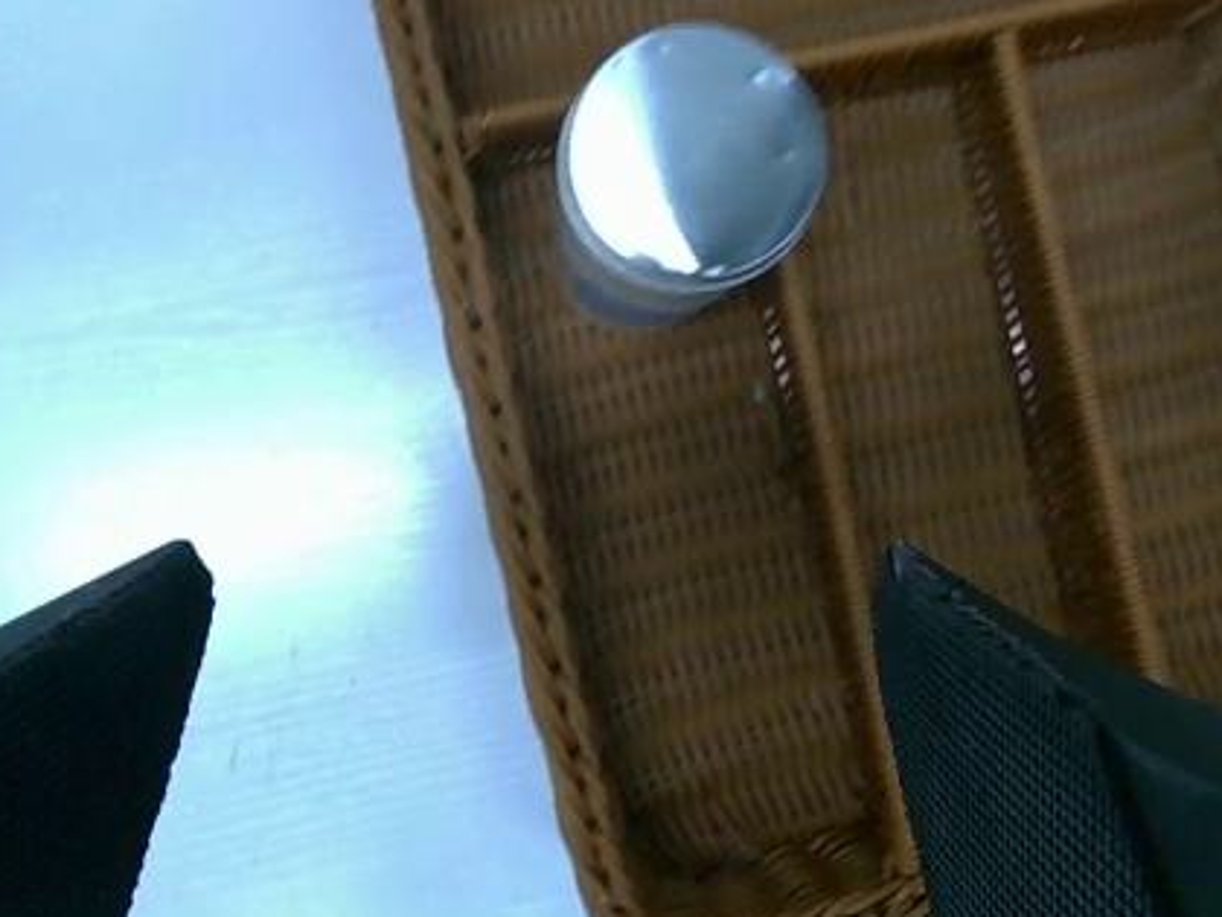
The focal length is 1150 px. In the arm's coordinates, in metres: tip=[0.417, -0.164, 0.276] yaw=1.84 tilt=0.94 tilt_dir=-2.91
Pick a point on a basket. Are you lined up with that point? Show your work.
Basket: at (1080, 344)
Where the gripper would land, going straight down: (529, 519)
Error right in the image: about 0.171 m
Error up in the image: about 0.056 m
Image right, in the arm's axes = (cos(yaw), sin(yaw)) = (cos(1.84), sin(1.84)) = (-0.266, 0.964)
Image up, in the arm's axes = (-sin(yaw), cos(yaw)) = (-0.964, -0.266)
Move = error right * image right + error up * image up = 0.171 * (-0.266, 0.964) + 0.056 * (-0.964, -0.266) = (-0.099, 0.150) m
New position = tip + move = (0.417, -0.164) + (-0.099, 0.150) = (0.318, -0.014) m
Length of the move = sqrt((-0.099)^2 + 0.150^2) = 0.180 m
Lined up (within 0.02 m)? 0.180 >= 0.02, so no
